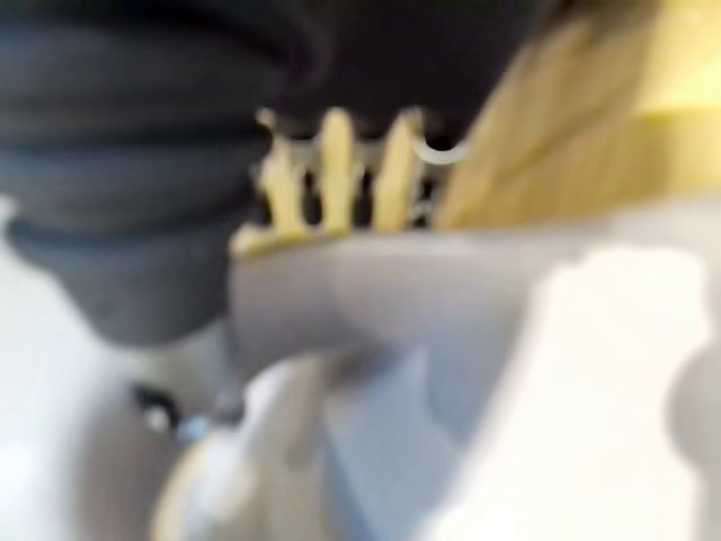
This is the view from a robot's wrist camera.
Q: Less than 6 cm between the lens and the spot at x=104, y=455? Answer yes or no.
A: no
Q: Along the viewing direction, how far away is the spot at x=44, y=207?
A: 5.8 cm
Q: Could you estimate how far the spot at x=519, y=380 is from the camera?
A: 12.7 cm
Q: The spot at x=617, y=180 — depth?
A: 12.8 cm
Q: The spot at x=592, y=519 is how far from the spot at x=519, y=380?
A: 4.3 cm
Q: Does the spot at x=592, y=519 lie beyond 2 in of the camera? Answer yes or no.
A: yes
